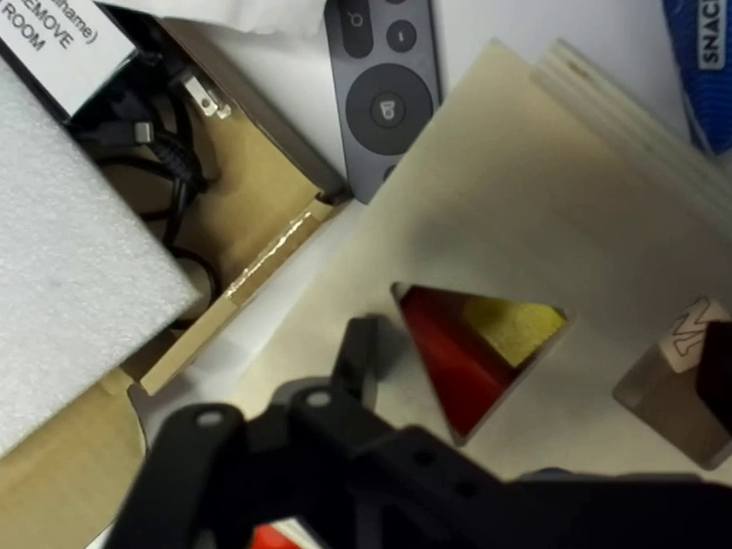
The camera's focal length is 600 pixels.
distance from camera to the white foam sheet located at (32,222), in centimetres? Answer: The camera sees the white foam sheet located at (32,222) at a depth of 25.7 centimetres.
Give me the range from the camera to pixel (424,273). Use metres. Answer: Along the camera's viewing axis, pixel (424,273) is 0.151 metres out.
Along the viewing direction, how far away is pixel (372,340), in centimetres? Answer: Pixel (372,340) has a depth from the camera of 14.7 centimetres.
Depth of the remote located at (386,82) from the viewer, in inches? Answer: The remote located at (386,82) lies at roughly 10.6 inches from the camera.
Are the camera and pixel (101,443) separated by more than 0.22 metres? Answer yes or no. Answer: Yes
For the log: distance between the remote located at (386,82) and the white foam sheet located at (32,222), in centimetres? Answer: The distance from the remote located at (386,82) to the white foam sheet located at (32,222) is 15.7 centimetres.
